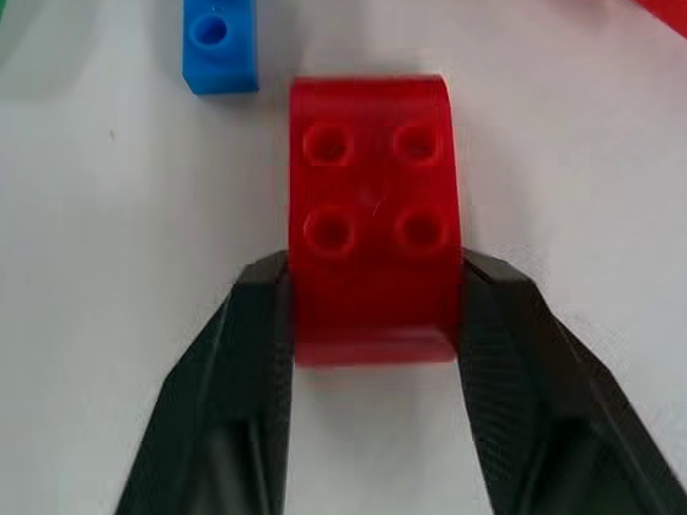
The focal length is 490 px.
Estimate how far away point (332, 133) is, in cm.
8.9
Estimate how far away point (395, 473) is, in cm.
9.8
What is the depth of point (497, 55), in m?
0.12
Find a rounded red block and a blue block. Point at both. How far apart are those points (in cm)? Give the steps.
Rounded red block: pixel (374, 221), depth ≈ 8.5 cm
Blue block: pixel (219, 47), depth ≈ 10.6 cm
Difference in the image plane ≈ 5.0 cm
Depth difference = 10.6 − 8.5 = 2.1 cm
Straight-line distance = √(difference in the image plane² + depth difference²) = √(5.0² + 2.1²) = 5.4 cm
